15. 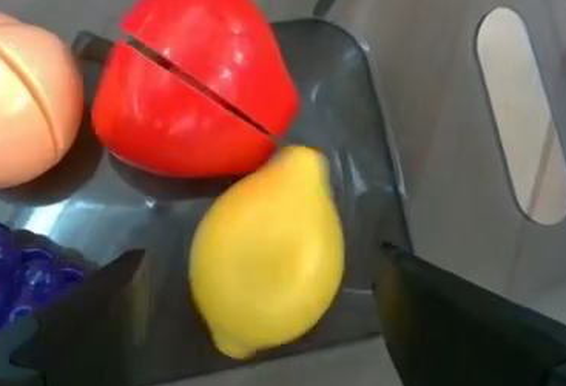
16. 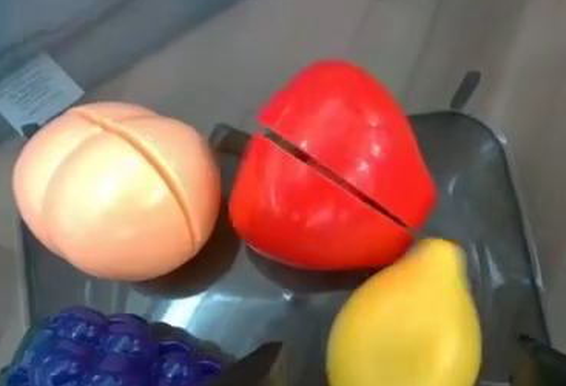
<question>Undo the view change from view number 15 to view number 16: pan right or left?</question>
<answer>Right</answer>
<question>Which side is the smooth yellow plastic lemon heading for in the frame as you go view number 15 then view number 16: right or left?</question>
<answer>Right</answer>
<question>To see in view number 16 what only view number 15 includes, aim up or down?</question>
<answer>Down</answer>
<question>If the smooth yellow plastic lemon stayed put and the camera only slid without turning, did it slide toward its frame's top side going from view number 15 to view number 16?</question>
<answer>Yes</answer>
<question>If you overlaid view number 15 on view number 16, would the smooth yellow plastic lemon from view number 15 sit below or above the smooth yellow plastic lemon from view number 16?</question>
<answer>Above</answer>
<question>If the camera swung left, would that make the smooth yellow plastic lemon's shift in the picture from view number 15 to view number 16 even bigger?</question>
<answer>Yes</answer>
